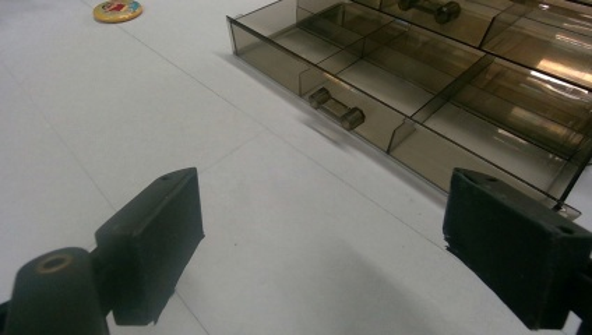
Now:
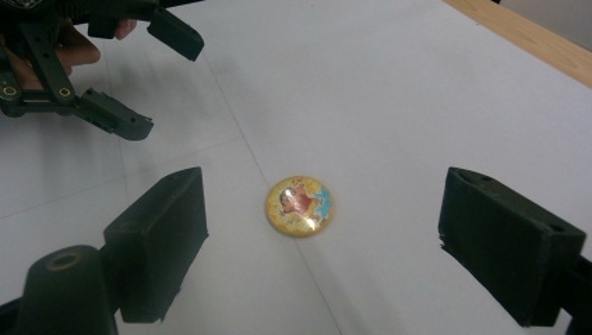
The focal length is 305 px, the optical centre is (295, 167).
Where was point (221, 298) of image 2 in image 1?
[64, 52]
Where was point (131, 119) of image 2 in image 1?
moved
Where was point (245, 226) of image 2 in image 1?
[79, 27]
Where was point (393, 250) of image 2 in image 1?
[183, 18]
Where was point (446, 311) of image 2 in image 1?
[213, 30]
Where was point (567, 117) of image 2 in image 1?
out of view
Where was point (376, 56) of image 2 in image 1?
out of view
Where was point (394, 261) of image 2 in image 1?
[184, 21]
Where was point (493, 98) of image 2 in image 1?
out of view
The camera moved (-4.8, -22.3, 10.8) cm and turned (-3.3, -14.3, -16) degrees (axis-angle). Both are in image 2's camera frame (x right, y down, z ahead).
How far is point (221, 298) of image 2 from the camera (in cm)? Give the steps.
Match in image 1: (64, 52)
Lens distortion: small
Without the rotation = (64, 52) rotated by (3.3, 14.3, 16) degrees = (198, 4)
Disparity in y = 4 - 298 = -294 px
Pixels from centre = 4 - 167 = -163 px
Depth = (focal length × move down - pixels from centre × move ahead) / disparity = (305 × (-22.3) - (-163) × 10.8) / (-294) = (-6801.5 - (-1760.4)) / (-294) = -5041.1 / (-294) = 17.1 cm
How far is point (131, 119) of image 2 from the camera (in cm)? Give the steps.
Match in image 1: it moved, so can't triangulate
Depth ≈ 17.9 cm
